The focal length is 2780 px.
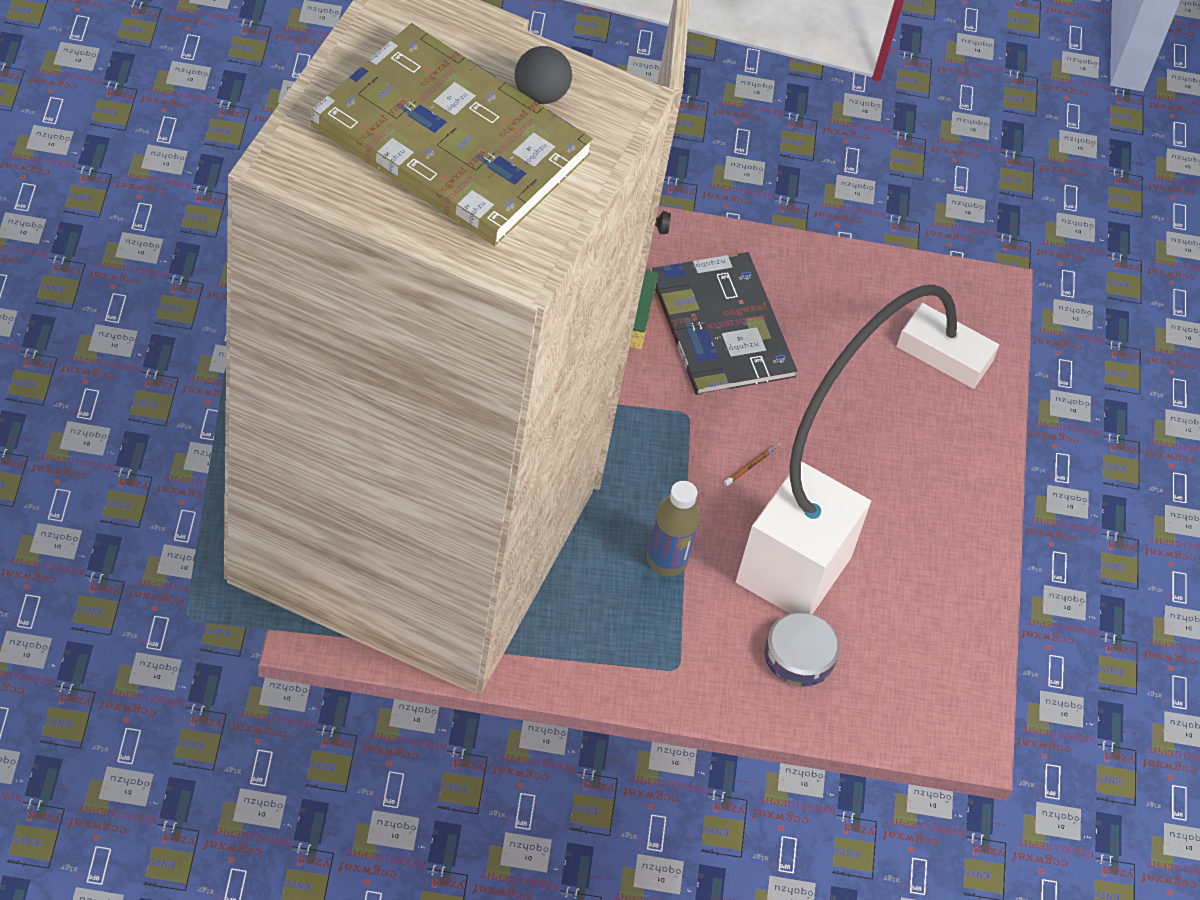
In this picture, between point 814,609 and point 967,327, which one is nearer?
point 814,609

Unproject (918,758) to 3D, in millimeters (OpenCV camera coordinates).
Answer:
(367, 355, 3202)

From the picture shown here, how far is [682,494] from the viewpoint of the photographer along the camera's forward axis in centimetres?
319.9

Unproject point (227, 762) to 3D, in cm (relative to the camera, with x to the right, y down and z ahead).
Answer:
(-54.1, 45.4, 404.2)

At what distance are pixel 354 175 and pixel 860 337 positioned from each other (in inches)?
32.26

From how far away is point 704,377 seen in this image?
3.463 metres

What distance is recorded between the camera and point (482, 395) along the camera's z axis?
8.971 feet

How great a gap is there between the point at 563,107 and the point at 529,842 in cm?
157.1

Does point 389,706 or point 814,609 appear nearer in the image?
point 814,609

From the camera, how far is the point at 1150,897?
4.092 meters

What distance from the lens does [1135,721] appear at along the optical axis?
13.985 feet

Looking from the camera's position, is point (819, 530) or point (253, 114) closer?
point (819, 530)

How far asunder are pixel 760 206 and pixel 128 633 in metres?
1.349

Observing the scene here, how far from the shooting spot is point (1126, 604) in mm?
4384

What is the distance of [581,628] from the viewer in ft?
10.658

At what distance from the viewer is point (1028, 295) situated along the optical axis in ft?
11.868

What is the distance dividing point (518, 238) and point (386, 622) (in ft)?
2.166
